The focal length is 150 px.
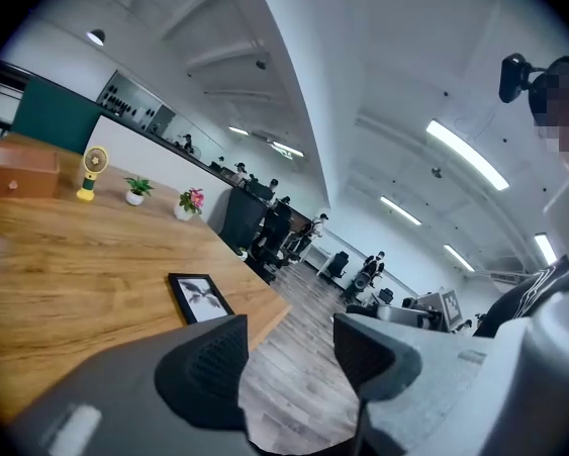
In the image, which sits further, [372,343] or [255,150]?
[255,150]

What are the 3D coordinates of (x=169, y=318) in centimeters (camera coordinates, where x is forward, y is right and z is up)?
(21.3, -21.1, -16.0)

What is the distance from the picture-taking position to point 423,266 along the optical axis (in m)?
3.548

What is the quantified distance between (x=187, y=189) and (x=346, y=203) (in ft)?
15.329

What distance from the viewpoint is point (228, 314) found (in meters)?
0.306

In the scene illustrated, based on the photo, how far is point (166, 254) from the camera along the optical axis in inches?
14.08

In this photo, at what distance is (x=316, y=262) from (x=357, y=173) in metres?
3.050

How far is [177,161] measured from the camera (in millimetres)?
809

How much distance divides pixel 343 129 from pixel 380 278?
4.130m

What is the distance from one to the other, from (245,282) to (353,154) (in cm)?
415.7

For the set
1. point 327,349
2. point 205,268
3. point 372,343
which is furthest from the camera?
point 327,349

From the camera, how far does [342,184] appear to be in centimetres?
443.4

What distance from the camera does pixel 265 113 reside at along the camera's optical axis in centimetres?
400.3

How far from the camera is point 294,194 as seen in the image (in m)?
5.076

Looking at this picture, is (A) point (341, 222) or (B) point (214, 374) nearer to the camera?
(B) point (214, 374)

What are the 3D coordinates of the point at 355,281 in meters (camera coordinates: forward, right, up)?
(3.248, 1.667, -1.253)

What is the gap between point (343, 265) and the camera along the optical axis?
4515 mm

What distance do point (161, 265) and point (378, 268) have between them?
383.5 cm

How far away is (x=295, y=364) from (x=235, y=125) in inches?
274.40

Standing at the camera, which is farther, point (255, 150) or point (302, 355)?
point (255, 150)

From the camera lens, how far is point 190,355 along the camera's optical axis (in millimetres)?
41

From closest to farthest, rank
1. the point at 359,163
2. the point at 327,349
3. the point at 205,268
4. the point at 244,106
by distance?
1. the point at 205,268
2. the point at 327,349
3. the point at 359,163
4. the point at 244,106

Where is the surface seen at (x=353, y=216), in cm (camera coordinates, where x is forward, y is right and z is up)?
(461.8, 219.1, 37.7)
